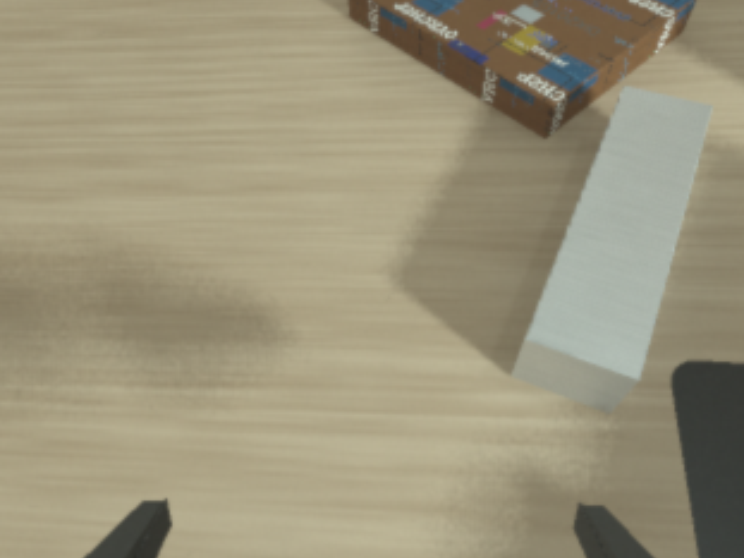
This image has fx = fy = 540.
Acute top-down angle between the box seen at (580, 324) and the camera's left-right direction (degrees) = 64
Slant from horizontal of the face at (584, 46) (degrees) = 0
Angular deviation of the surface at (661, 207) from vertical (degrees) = 90
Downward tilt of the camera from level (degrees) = 55
